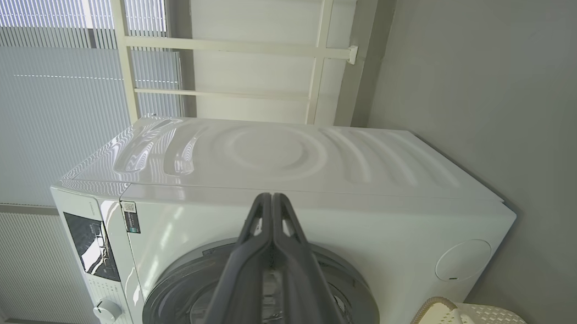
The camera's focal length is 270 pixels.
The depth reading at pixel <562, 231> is 402 mm.
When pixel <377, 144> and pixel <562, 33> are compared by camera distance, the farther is pixel <377, 144>.
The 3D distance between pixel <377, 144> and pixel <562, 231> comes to 316 mm.
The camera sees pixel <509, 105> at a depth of 488 mm.
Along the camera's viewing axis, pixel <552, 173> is 417 mm out.
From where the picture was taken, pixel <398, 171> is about 505 mm away.
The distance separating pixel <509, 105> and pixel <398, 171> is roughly 218 mm.
